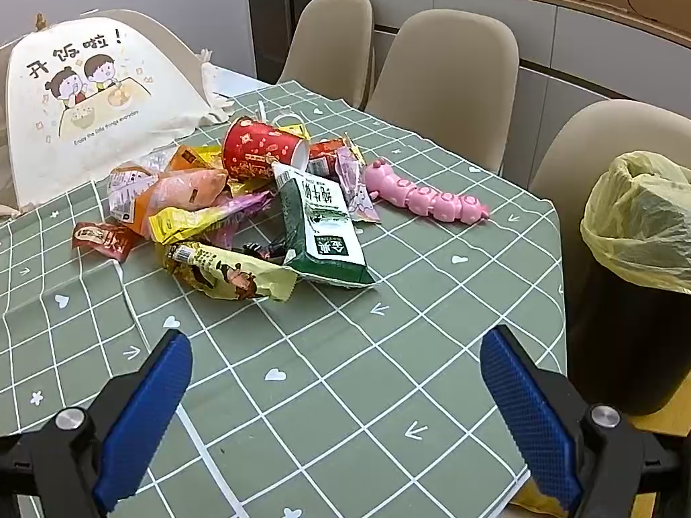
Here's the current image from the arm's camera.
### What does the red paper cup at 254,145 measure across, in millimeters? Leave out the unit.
59

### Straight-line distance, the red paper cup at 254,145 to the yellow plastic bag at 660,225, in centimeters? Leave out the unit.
42.5

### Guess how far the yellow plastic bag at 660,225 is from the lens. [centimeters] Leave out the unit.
29.2

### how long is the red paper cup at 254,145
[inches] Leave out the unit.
3.8

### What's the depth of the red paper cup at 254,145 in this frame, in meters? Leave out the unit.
0.440

